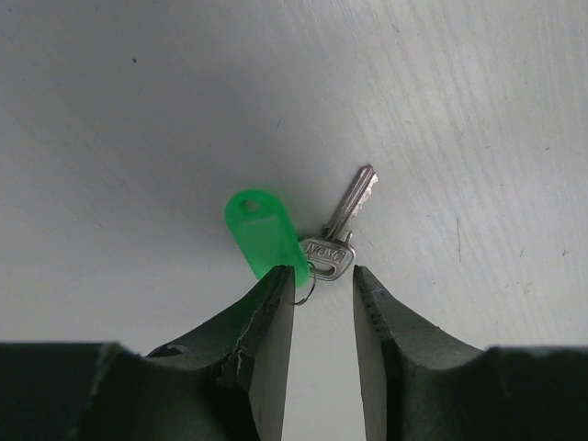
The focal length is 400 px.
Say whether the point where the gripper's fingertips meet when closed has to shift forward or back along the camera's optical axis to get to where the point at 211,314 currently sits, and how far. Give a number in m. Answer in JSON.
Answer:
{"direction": "forward", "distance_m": 0.032}

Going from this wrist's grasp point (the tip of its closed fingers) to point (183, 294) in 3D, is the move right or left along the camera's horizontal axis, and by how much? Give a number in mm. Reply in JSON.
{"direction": "left", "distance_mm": 57}

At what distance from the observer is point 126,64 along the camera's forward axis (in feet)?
0.380

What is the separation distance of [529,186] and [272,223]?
0.317 ft

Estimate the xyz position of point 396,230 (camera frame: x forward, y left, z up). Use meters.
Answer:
(0.153, -0.040, -0.004)

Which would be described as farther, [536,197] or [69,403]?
[536,197]

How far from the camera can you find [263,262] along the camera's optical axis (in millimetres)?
159

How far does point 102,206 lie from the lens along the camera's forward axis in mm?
145

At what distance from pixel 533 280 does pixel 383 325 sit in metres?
0.125

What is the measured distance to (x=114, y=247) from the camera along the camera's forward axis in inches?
6.15

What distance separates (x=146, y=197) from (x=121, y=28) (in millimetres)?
55

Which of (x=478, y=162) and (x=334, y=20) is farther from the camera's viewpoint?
(x=478, y=162)

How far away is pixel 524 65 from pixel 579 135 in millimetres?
36

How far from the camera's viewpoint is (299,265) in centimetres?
15.8

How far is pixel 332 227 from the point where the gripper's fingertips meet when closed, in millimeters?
18

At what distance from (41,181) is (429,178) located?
5.19 inches

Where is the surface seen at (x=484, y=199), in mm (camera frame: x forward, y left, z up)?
(145, -72, 8)

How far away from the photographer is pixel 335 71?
0.117m

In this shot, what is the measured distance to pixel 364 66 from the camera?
0.380 ft

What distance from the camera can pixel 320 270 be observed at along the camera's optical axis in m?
0.166

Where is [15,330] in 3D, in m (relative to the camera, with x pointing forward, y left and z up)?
(0.184, 0.123, -0.048)

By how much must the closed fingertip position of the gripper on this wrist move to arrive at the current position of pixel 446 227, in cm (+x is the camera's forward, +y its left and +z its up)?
(0.4, -4.9, 1.7)

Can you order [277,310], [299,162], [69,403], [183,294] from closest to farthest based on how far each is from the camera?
[69,403]
[277,310]
[299,162]
[183,294]

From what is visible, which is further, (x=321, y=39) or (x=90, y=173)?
(x=90, y=173)

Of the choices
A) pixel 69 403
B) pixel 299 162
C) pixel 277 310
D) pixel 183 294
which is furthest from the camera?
pixel 183 294

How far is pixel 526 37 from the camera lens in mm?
110

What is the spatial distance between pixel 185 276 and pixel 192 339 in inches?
3.51
